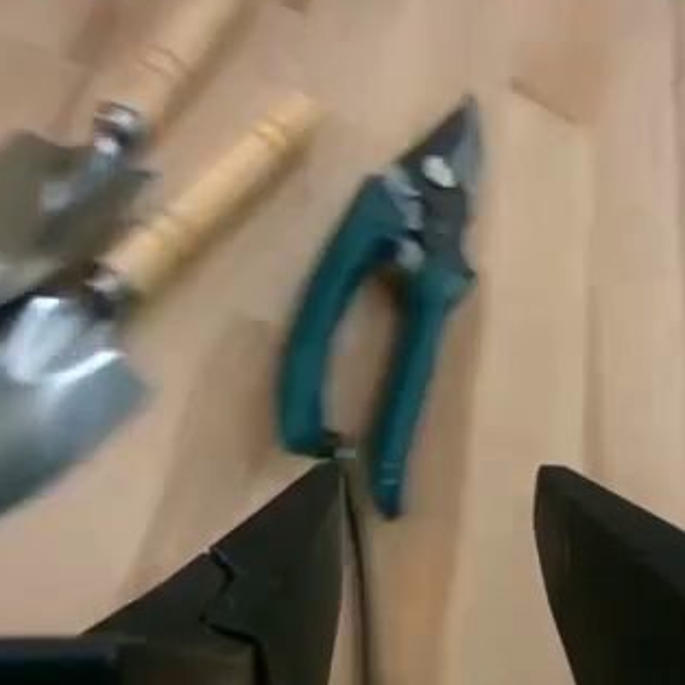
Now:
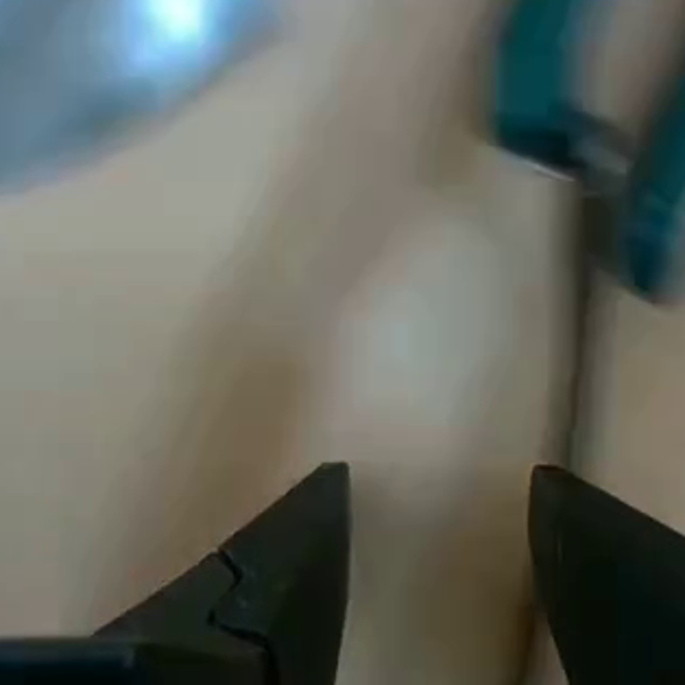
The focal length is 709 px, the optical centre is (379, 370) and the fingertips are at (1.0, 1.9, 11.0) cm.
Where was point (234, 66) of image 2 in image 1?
[121, 425]
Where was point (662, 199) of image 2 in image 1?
[388, 466]
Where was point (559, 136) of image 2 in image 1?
[322, 442]
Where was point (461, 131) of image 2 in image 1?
[263, 445]
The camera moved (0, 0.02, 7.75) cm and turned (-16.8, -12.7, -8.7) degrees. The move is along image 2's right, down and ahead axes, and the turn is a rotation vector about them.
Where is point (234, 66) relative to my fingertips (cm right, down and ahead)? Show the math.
Match in image 1: (121, 425)
Lens distortion: small
Corrected for the turn = (121, 425) rotated by (16.8, 12.7, 8.7) degrees = (295, 190)
Disparity in y = 190 - 66 = 124 px
Pixels from centre = 190 - 370 = -180 px
Depth = (focal length · move down - pixels from centre · move ahead) / disparity = (709 · 0.02 - (-180) · 7.75) / 124 = (14.18 - (-1395)) / 124 = 1409.18 / 124 = 11.4 cm
Right of the camera = (x - centre x) · depth / focal length = (234 - 379) · 11.4 / 709 = -2.3 cm
Down from the camera = (y - centre y) · depth / focal length = (66 - 370) · 11.4 / 709 = -4.9 cm
From the fingertips = (right, down, depth) - fingertips = (-2.3, -4.9, 11.4) - (1.0, 1.9, 11.0) = (-3.3, -6.8, 0.4) cm
If I closed now, would that point be between the fingertips? no
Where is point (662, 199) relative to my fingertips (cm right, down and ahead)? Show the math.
Match in image 1: (388, 466)
Lens distortion: small
Corrected for the turn = (388, 466) rotated by (16.8, 12.7, 8.7) degrees = (550, 269)
Disparity in x = 550 - 662 = -112 px
Pixels from centre = 550 - 379 = 171 px
Depth = (focal length · move right - pixels from centre · move ahead) / disparity = (709 · 0 - 171 · 7.75) / (-112) = (0 - 1325.25) / (-112) = -1325.25 / (-112) = 11.8 cm
Right of the camera = (x - centre x) · depth / focal length = (662 - 379) · 11.8 / 709 = 4.7 cm
Down from the camera = (y - centre y) · depth / focal length = (199 - 370) · 11.8 / 709 = -2.8 cm
From the fingertips = (right, down, depth) - fingertips = (4.7, -2.8, 11.8) - (1.0, 1.9, 11.0) = (3.7, -4.7, 0.8) cm
If I closed now, would that point be between the fingertips? no
